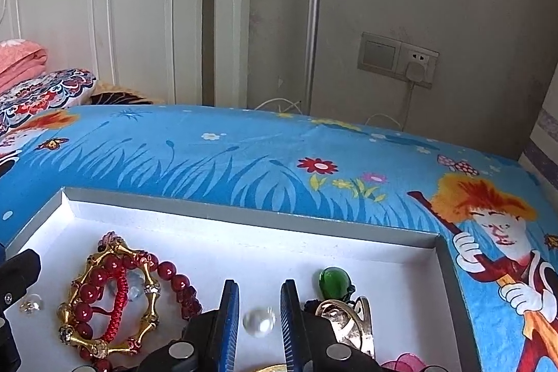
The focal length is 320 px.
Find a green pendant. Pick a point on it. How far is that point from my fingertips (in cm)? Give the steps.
Where the fingertips would meet: at (261, 301), depth ~ 12.9 cm
Green pendant: at (334, 279), depth ~ 18.9 cm
Ahead = object depth - fingertip depth = 18.9 - 12.9 = 6.0 cm
Right of the fingertips ~ 4.5 cm
Down from the fingertips ~ 0.4 cm
Total distance = sqrt(ahead**2 + right**2 + down**2) = sqrt(6.0**2 + 4.5**2 + 0.4**2) = 7.5 cm
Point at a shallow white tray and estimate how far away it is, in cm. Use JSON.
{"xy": [205, 216], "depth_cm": 21.4}
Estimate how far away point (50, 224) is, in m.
0.20
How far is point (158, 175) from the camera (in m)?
0.29
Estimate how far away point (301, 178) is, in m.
0.30
